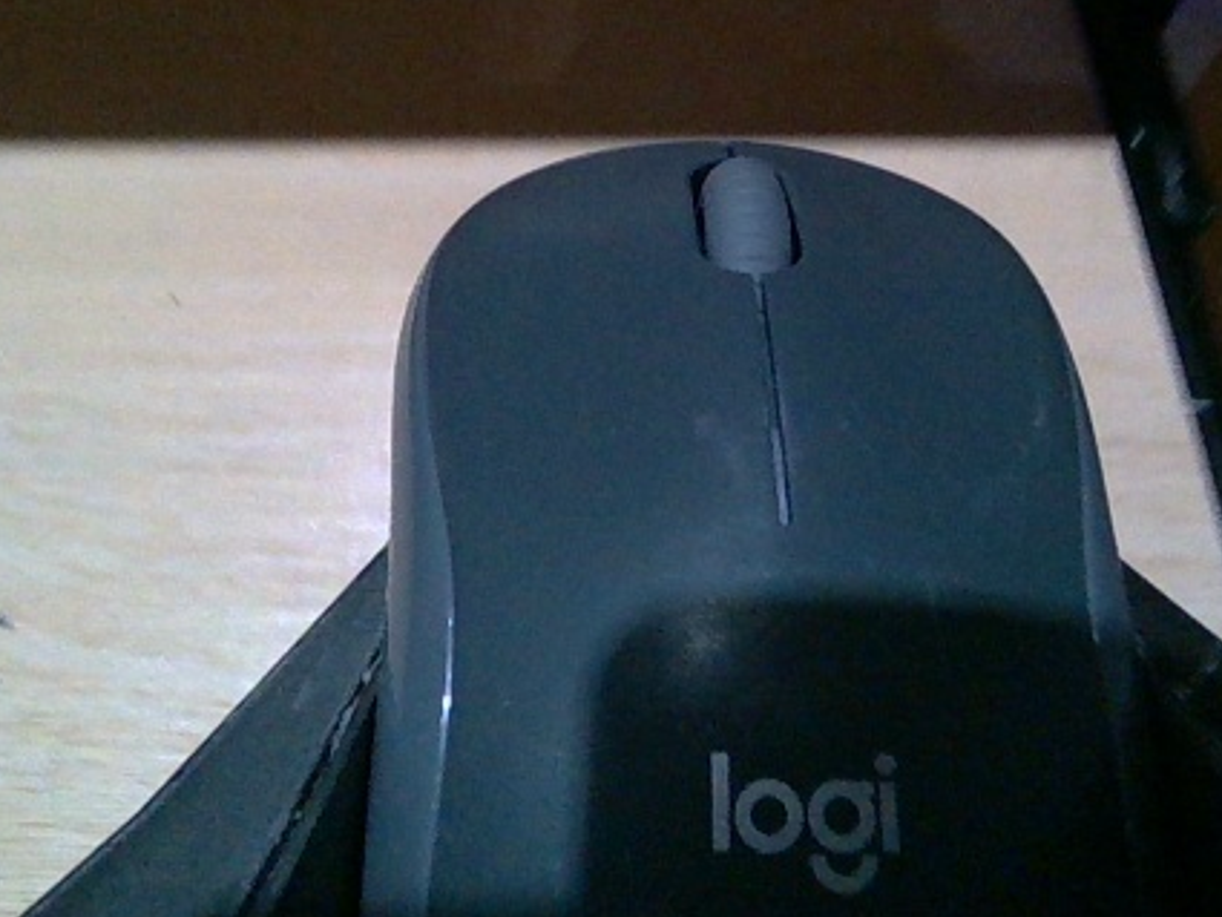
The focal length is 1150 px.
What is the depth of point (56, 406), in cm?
15.9
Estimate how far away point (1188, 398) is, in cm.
16.4
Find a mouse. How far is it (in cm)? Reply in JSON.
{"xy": [760, 697], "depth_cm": 7.1}
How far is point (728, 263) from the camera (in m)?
0.090
